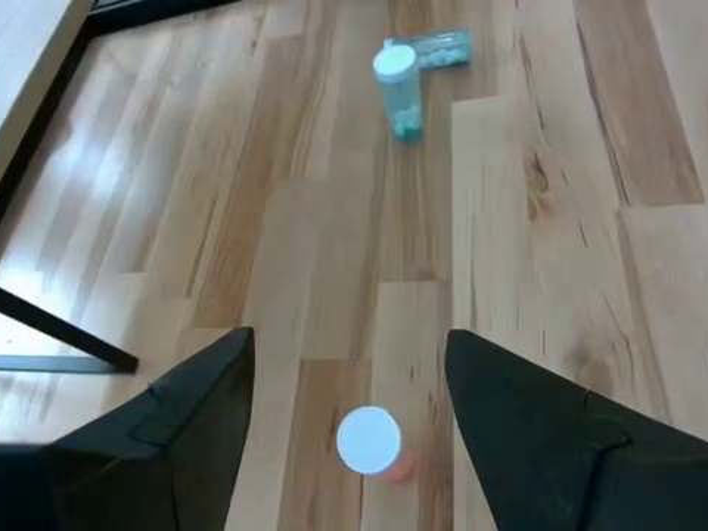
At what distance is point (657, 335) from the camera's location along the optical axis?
245mm

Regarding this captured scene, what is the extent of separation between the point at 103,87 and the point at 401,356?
17.15 inches

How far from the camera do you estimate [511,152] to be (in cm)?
31.8

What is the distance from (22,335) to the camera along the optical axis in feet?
1.139

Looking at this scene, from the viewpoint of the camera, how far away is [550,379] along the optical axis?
3.21 inches

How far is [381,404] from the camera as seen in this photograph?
260mm

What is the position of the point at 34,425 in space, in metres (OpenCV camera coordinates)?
(-0.218, 0.109, 0.306)

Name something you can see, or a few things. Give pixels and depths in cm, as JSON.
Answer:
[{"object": "pink-red bottle", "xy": [368, 444], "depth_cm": 19.1}]

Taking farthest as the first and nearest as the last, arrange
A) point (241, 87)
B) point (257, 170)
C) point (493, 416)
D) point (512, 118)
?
point (241, 87) → point (257, 170) → point (512, 118) → point (493, 416)

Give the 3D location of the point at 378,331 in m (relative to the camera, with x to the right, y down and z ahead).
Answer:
(0.014, 0.038, 0.281)

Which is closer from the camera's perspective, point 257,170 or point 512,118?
point 512,118

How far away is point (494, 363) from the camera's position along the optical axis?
8.8cm

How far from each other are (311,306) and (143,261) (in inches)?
5.77

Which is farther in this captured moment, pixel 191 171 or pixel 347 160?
pixel 191 171

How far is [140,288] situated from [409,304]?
0.198 meters

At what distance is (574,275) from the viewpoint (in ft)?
0.884

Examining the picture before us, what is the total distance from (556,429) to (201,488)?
0.051 m

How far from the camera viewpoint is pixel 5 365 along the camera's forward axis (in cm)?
33.7
